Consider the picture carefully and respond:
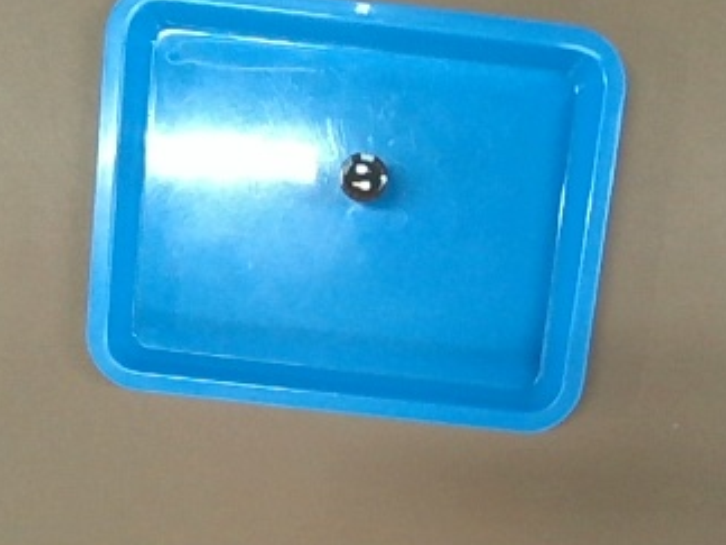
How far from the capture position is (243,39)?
23.46 inches

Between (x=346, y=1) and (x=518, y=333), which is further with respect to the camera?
(x=518, y=333)

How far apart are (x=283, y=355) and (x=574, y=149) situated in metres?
0.24

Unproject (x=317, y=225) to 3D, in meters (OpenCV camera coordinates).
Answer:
(-0.031, -0.031, 0.601)

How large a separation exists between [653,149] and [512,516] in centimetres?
27.4

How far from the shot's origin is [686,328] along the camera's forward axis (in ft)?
1.97

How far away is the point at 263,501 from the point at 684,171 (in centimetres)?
37.2

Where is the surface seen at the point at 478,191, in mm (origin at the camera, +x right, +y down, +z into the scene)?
(79, -54, 598)

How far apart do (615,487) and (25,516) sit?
42.5 centimetres

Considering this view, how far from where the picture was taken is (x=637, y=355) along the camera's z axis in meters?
0.60

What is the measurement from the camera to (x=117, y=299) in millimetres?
591

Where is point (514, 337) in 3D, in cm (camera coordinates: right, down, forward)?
(10.5, 4.6, 60.2)

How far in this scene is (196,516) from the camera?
61.3 cm

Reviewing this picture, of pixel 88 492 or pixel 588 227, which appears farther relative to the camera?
pixel 88 492

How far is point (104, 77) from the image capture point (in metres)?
0.58

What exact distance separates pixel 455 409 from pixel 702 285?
193 mm

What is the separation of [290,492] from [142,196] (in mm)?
230

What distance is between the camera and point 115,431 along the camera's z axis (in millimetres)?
611

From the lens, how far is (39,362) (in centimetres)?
61.0

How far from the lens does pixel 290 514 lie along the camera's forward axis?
61.1cm
